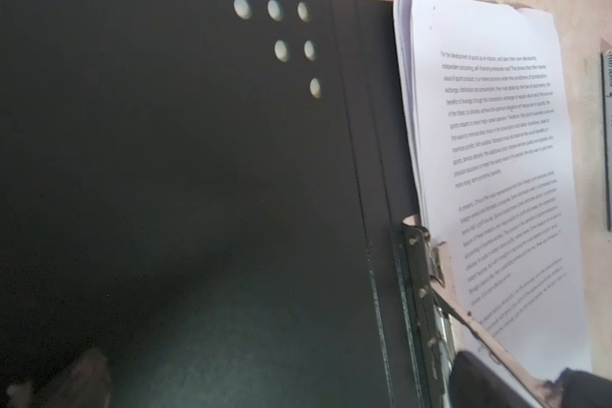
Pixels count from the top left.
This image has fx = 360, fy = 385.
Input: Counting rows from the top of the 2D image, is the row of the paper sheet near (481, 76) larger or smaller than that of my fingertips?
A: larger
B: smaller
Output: B
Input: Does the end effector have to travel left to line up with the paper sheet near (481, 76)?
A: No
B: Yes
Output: A
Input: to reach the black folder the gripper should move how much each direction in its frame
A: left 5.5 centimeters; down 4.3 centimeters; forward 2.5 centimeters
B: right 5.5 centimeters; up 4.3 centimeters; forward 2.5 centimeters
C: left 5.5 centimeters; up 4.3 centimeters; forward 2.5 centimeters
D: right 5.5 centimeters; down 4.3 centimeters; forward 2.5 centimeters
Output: C
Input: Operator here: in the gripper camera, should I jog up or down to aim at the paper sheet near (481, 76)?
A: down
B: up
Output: B
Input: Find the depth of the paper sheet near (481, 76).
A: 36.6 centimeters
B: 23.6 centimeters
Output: B
